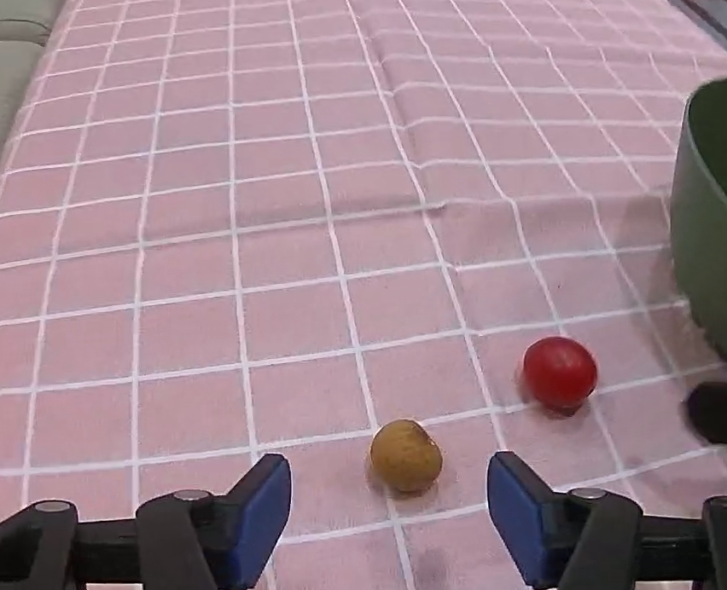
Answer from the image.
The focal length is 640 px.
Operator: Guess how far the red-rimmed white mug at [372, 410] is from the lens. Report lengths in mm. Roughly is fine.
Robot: Not in this picture
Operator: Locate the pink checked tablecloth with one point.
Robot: [231, 157]
